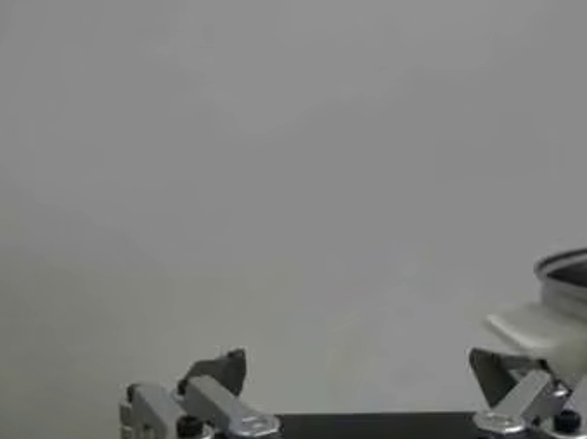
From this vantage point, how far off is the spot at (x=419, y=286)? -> 661 millimetres
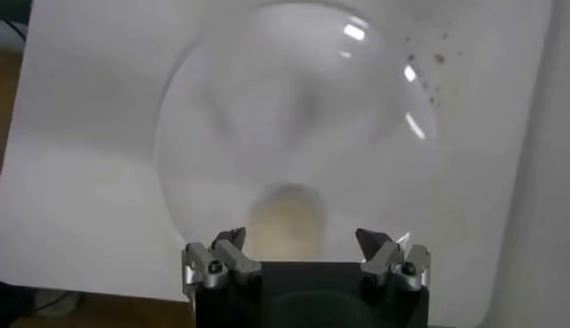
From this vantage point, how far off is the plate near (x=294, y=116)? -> 334 millimetres
